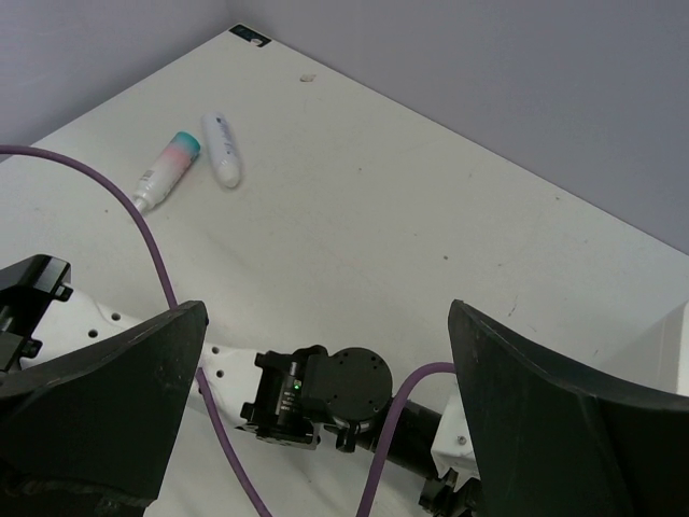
The depth of the surface at (174, 348) is 12.4 cm.
With the surface at (397, 437) set to zero depth, the surface at (382, 139) sits at 35.9 cm.
The real-world distance between the surface at (397, 437) and the surface at (174, 348) is approximately 28.1 cm.
The estimated depth of the surface at (387, 150) from the camera is 70.3 cm.
Along the camera's viewing axis, the surface at (264, 306) is 56.2 cm out.
Going straight from the surface at (264, 306) to the surface at (637, 231) covers 53.6 cm.
The distance between the lens and the surface at (637, 231) is 59.5 cm.
